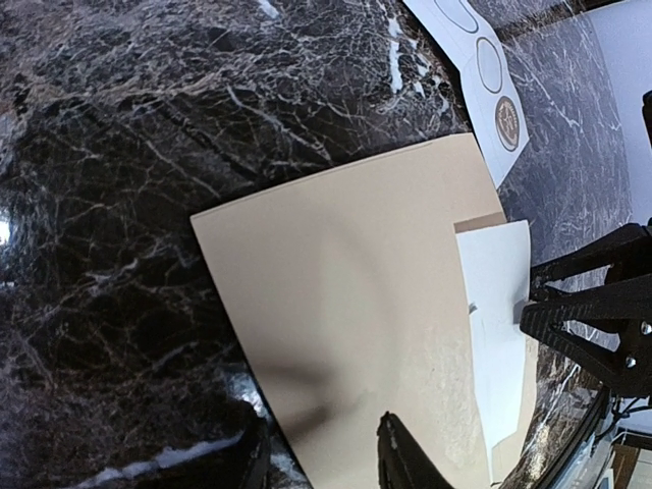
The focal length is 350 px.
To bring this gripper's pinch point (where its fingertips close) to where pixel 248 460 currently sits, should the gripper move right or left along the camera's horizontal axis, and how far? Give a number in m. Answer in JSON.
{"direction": "left", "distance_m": 0.018}

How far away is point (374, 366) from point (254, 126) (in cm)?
8.6

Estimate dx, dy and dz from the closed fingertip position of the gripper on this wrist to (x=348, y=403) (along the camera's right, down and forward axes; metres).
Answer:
(0.008, -0.001, 0.016)

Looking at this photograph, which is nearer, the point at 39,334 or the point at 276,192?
the point at 39,334

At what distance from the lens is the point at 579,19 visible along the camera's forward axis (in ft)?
1.22

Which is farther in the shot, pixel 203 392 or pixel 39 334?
pixel 203 392

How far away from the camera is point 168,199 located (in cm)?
8.3

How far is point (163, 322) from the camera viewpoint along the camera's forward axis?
8.2 centimetres

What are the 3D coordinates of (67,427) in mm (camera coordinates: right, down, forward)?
(-64, 47, 66)

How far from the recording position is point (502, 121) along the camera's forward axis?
0.551 feet

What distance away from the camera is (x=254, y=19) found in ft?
0.31

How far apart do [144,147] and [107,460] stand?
8.5cm

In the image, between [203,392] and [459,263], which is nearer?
[203,392]

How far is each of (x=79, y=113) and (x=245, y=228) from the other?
0.05 meters

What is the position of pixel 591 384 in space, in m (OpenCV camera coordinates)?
(0.327, 0.165, 0.305)

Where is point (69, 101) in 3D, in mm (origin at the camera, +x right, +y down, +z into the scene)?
(-63, -37, 68)

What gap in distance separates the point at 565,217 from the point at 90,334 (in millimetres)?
299

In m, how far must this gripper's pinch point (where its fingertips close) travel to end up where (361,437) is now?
0.03

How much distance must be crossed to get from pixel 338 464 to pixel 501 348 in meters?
0.10

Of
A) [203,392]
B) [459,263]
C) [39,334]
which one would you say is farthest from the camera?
[459,263]

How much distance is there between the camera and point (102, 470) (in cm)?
6.9

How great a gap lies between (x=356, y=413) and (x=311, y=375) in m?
0.03

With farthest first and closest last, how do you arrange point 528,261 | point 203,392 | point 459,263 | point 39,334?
point 528,261 > point 459,263 > point 203,392 > point 39,334

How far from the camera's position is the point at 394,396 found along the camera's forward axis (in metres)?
0.12

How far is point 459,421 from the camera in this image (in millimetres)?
140

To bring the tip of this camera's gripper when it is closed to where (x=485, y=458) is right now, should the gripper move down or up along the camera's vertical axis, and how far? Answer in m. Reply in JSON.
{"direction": "down", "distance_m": 0.069}

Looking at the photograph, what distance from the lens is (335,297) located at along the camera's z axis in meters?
0.11
